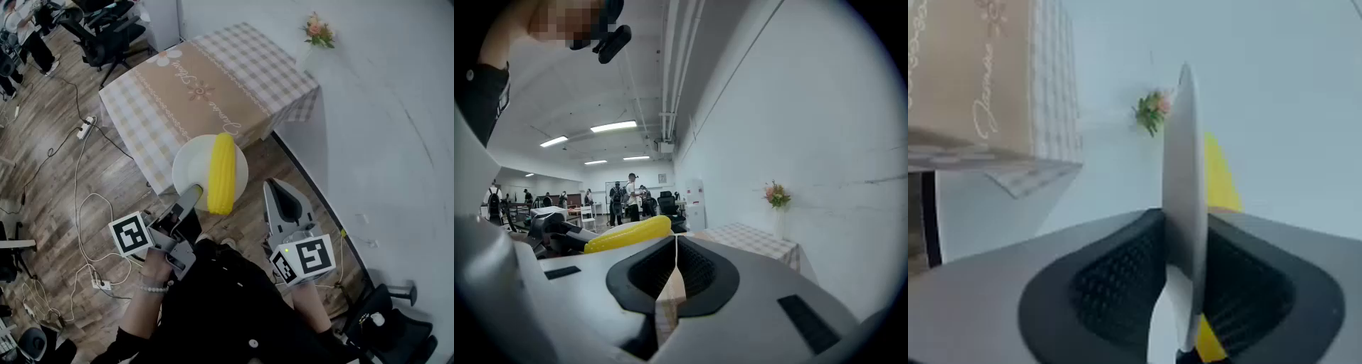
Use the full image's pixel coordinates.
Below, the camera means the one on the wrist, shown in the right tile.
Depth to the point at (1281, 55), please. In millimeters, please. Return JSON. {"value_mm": 846}
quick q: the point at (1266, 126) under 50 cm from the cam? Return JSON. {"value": false}
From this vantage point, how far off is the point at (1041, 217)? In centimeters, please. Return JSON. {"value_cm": 94.2}
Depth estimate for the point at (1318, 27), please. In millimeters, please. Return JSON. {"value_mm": 819}
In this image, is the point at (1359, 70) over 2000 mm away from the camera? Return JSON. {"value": false}
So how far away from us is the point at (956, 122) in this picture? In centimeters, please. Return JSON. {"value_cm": 32.4}
